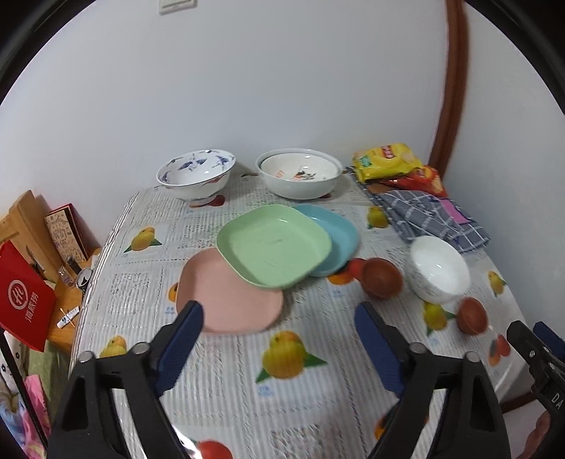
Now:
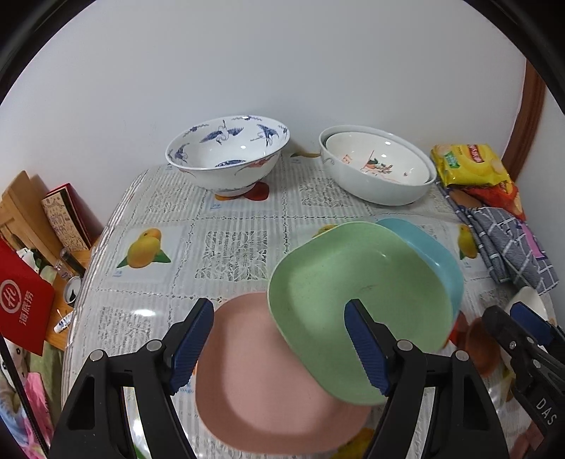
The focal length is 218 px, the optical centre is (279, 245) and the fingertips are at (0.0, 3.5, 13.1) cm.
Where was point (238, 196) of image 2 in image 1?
[204, 204]
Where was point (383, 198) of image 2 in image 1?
[301, 194]
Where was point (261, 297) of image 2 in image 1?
[215, 250]
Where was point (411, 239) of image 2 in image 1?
[318, 216]
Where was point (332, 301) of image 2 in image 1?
[256, 249]
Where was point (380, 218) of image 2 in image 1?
[295, 205]
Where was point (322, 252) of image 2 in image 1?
[249, 223]
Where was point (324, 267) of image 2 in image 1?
[250, 231]
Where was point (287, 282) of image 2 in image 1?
[228, 240]
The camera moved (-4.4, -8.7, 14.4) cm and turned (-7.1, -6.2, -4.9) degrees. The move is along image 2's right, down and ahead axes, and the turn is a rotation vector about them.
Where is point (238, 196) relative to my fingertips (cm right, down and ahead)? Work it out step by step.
In image 1: (204, 204)
Lens distortion: too large to triangulate
Estimated depth ≈ 31.4 cm
Right of the camera ≈ -6.0 cm
Down from the camera ≈ -7.3 cm
From the fingertips = (right, down, depth) − fingertips = (-6.0, -7.3, 31.4) − (0.0, 3.5, 13.1) = (-6.0, -10.8, 18.3) cm
Between the fingers? no
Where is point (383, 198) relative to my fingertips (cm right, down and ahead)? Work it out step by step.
In image 1: (301, 194)
Lens distortion: too large to triangulate
Estimated depth ≈ 26.5 cm
Right of the camera ≈ 14.1 cm
Down from the camera ≈ -6.4 cm
From the fingertips = (right, down, depth) − fingertips = (14.1, -6.4, 26.5) − (0.0, 3.5, 13.1) = (14.1, -9.9, 13.4) cm
Between the fingers? no
